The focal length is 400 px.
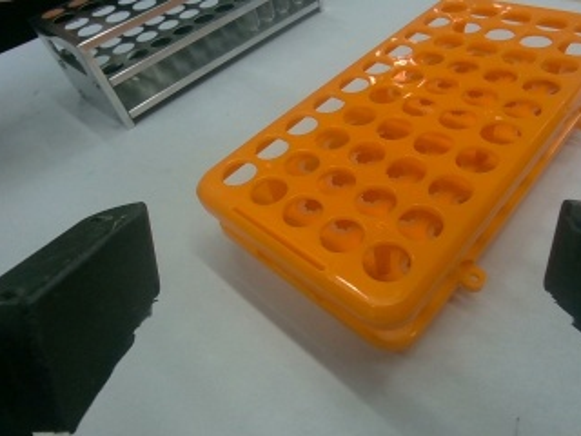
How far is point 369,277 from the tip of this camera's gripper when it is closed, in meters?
0.04

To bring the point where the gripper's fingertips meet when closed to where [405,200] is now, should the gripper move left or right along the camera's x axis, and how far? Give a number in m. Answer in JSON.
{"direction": "right", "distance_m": 0.031}

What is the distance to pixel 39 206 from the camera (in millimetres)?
297

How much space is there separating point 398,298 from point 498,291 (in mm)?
76

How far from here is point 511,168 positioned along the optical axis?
0.16m

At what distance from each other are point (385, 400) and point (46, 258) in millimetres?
140

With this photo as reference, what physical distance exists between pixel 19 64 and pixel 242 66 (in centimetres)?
28.8

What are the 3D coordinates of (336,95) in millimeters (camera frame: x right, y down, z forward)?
(27, -71, 226)

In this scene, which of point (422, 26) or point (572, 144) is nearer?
point (572, 144)

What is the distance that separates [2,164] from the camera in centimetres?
34.4

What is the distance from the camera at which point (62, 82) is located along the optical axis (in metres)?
0.43

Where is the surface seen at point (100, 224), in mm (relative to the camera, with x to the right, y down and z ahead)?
(-37, 1, 80)

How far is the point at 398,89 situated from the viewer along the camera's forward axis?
0.710 ft

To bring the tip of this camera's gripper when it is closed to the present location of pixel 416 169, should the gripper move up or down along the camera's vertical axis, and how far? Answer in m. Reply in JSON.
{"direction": "up", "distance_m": 0.029}

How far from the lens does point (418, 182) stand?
0.17m

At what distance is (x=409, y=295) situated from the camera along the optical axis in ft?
0.45

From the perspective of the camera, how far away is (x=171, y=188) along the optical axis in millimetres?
280

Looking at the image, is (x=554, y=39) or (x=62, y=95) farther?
(x=62, y=95)

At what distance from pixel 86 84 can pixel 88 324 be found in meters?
0.33

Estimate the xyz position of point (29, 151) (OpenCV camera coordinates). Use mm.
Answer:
(-218, -56, 349)

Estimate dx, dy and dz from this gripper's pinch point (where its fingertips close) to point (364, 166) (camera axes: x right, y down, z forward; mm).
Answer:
(17, -31, 72)

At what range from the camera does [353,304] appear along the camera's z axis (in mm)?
140

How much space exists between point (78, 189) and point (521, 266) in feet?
0.97

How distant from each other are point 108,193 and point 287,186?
16.5cm

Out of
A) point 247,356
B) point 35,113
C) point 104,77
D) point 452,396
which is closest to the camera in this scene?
point 452,396

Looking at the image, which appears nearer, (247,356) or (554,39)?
(247,356)

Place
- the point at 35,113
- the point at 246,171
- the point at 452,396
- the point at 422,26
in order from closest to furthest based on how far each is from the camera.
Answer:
the point at 452,396 → the point at 246,171 → the point at 422,26 → the point at 35,113
